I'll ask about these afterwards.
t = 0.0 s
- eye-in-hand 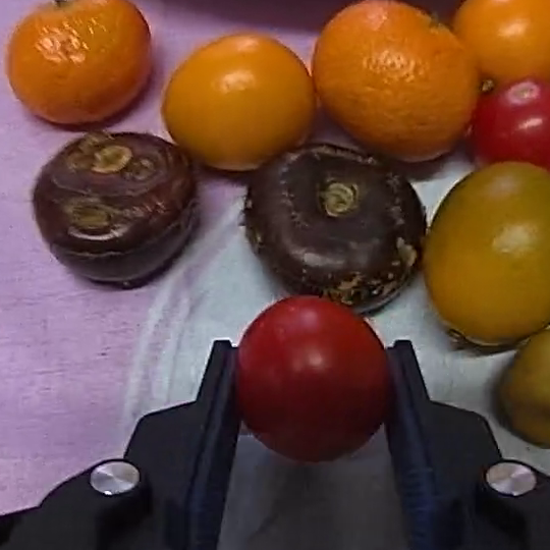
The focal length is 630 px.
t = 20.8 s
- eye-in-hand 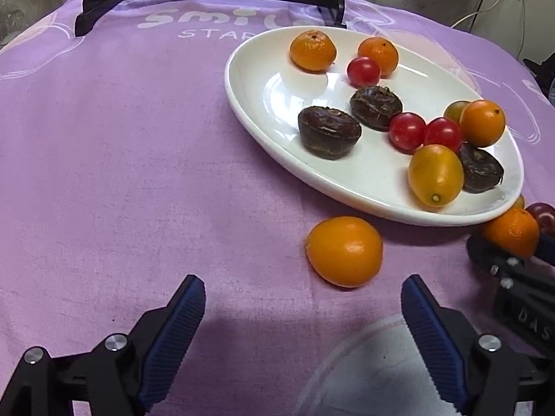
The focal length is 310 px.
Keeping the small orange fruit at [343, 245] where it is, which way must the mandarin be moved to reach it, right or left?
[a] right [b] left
b
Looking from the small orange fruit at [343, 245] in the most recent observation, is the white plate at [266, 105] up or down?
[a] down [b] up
b
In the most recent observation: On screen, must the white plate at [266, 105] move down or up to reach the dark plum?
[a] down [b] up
a
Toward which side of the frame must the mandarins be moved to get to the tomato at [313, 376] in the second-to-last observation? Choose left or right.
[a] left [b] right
b
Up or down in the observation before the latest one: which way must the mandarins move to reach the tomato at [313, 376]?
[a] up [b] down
b
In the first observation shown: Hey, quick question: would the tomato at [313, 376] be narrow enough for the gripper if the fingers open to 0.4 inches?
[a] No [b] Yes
a
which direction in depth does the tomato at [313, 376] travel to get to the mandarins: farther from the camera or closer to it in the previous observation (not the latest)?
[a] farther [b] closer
a
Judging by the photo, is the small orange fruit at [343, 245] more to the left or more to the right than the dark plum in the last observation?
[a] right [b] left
b
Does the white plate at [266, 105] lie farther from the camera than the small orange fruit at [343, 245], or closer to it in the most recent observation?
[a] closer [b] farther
b
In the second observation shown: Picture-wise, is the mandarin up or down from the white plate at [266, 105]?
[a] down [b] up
a
